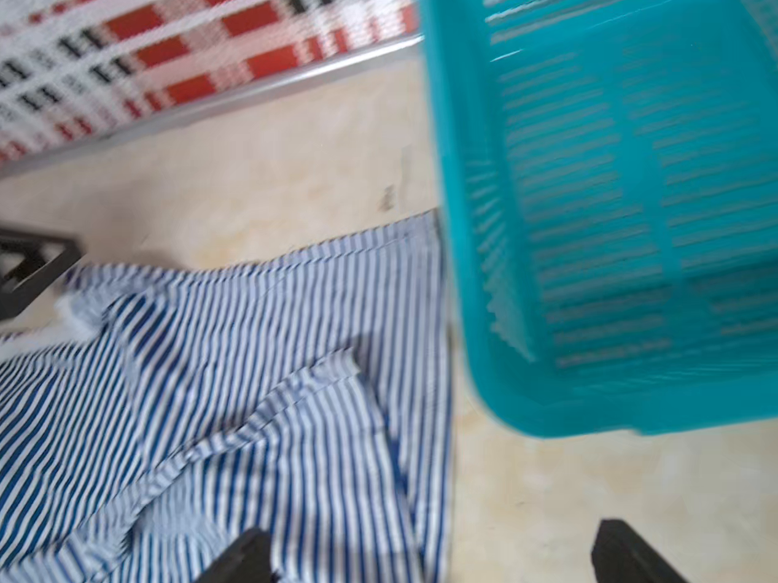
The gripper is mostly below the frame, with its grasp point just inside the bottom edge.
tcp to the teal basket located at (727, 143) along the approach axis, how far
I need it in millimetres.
256mm
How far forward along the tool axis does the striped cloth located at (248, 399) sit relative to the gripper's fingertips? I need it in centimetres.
21.3cm
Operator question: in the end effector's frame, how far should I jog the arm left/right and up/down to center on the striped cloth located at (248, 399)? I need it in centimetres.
left: 14.8cm, down: 11.1cm
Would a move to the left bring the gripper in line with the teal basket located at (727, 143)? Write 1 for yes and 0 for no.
0
